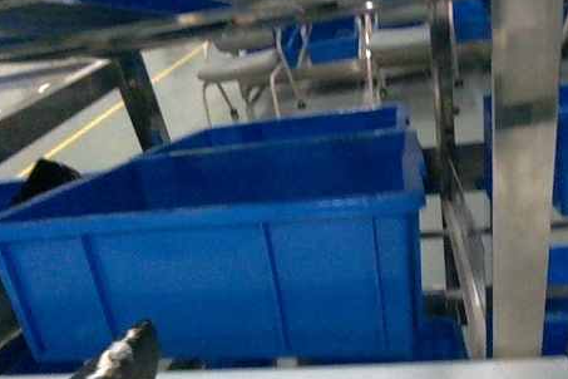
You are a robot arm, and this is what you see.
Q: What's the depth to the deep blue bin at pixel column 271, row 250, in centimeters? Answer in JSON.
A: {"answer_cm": 47.0}
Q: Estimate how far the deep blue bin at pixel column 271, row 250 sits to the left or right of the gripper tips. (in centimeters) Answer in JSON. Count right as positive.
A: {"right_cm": -5.8}
